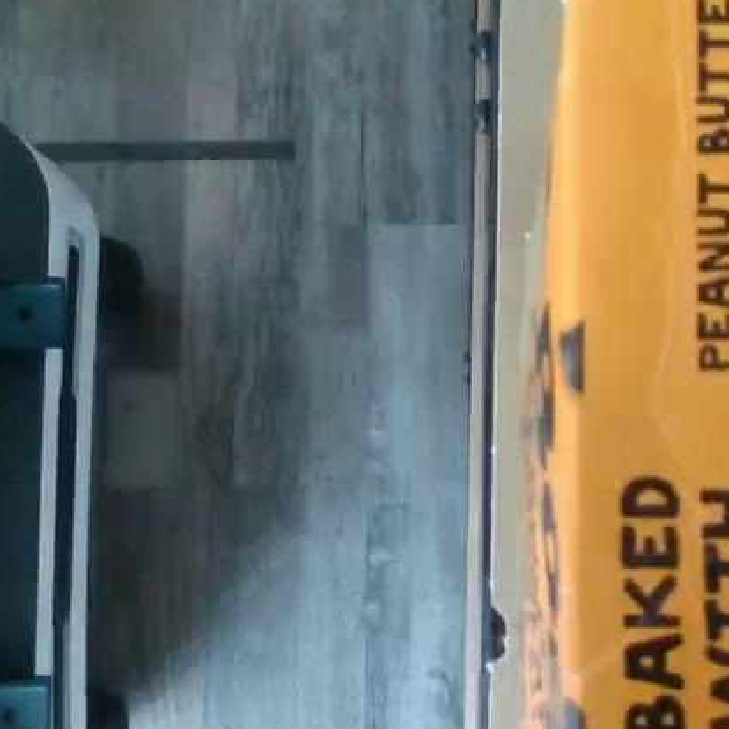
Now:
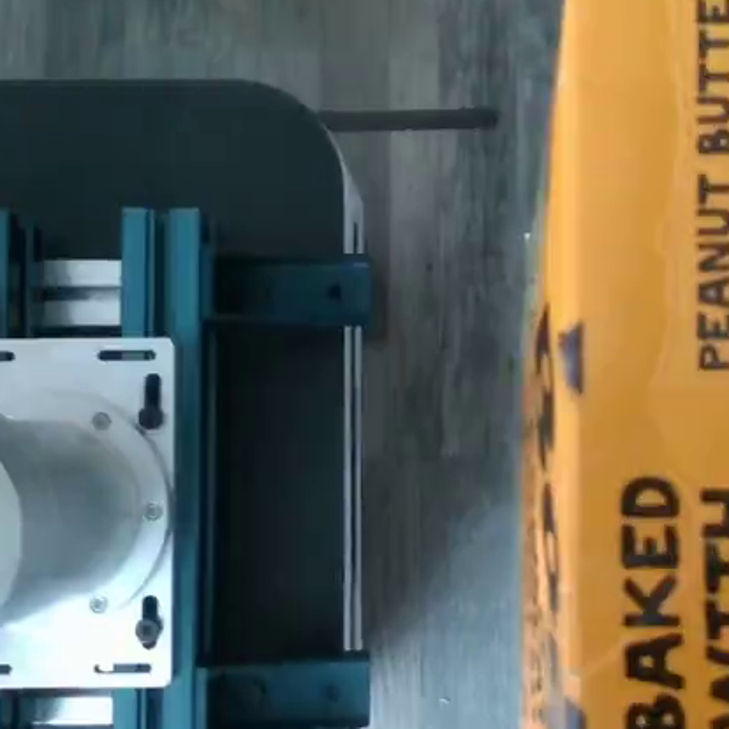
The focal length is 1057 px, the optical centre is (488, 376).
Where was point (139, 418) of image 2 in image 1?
out of view
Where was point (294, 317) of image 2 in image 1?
out of view
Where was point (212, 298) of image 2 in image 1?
out of view
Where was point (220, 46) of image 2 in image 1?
[18, 76]
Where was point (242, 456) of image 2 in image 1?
out of view
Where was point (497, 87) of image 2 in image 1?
[294, 119]
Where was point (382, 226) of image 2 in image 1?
[177, 254]
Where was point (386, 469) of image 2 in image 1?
[174, 497]
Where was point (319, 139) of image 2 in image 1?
[25, 162]
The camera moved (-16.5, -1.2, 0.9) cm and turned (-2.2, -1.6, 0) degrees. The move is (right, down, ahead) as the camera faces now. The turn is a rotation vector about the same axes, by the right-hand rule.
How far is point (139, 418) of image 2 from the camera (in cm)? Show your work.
Match in image 1: out of view, so can't triangulate
Depth ≈ 57.7 cm
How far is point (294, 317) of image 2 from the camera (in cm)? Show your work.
Match in image 1: out of view, so can't triangulate
Depth ≈ 62.6 cm
